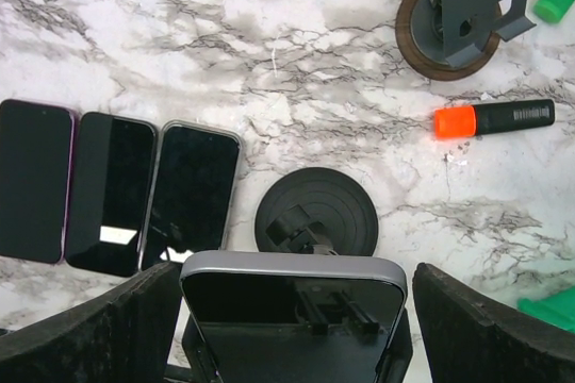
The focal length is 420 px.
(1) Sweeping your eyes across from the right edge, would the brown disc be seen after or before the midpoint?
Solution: Before
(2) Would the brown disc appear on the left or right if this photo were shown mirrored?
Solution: Left
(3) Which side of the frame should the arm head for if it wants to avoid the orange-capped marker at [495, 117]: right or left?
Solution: Left
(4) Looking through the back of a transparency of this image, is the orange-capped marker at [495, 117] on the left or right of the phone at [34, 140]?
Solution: Left
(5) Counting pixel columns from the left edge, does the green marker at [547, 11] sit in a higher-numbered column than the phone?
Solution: Yes
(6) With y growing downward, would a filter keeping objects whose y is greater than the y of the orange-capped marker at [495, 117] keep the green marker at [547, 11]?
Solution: No
